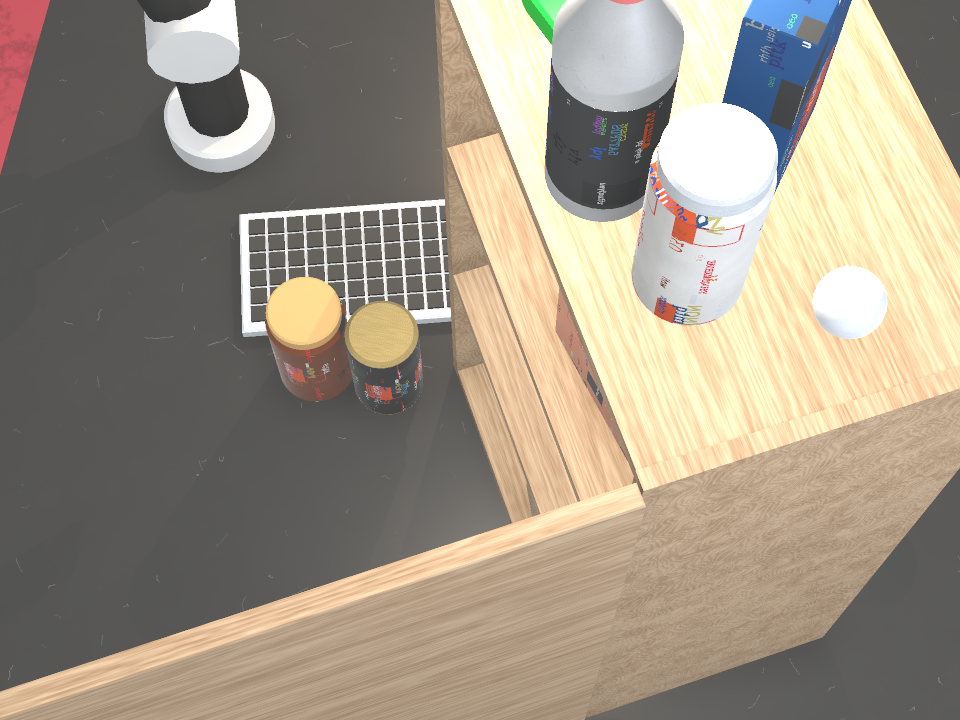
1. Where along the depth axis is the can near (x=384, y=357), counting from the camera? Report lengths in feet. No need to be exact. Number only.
5
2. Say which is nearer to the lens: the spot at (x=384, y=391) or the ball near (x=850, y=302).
ball near (x=850, y=302)
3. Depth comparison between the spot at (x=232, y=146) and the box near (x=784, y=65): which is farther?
spot at (x=232, y=146)
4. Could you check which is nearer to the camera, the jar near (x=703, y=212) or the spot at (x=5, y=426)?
jar near (x=703, y=212)
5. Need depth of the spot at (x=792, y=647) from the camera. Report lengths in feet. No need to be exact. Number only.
5
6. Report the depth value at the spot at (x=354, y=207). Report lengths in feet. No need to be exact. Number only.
5
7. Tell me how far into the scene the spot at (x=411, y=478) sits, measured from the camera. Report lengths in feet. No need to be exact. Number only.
5
